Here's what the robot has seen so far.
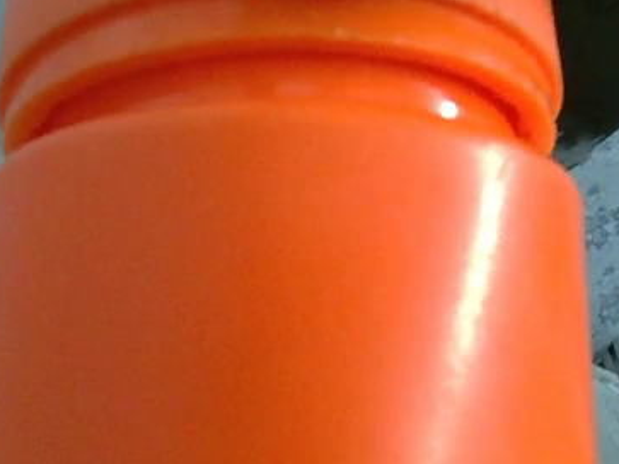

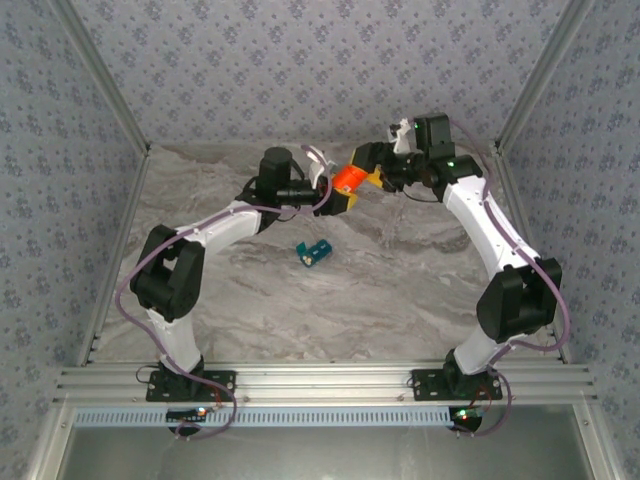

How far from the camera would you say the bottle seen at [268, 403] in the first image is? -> 4.6 centimetres
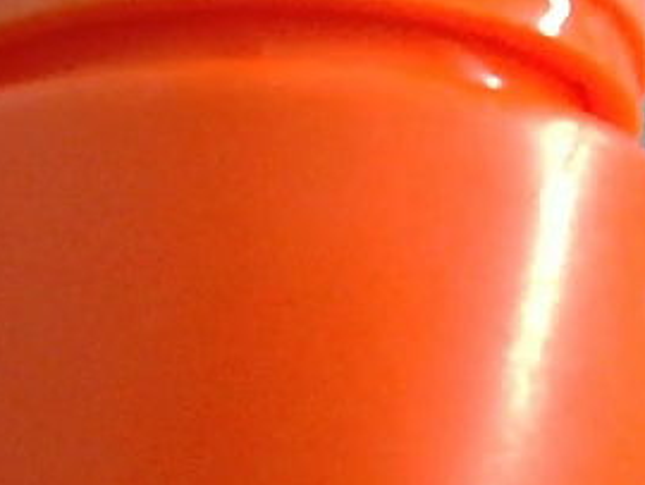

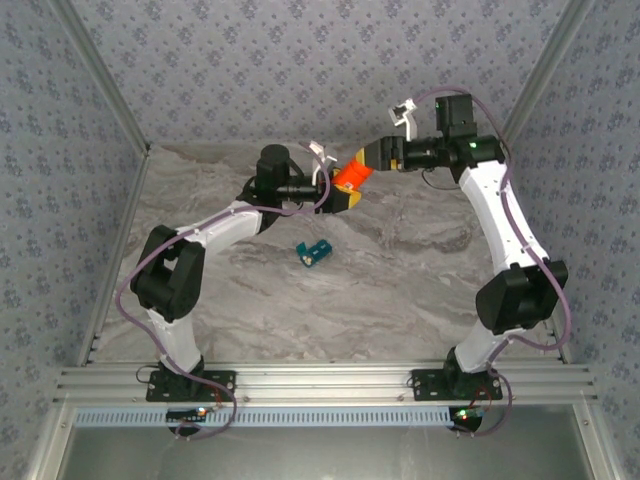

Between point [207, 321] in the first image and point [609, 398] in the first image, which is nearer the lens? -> point [207, 321] in the first image
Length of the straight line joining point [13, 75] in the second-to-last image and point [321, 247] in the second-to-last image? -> 2.2 centimetres
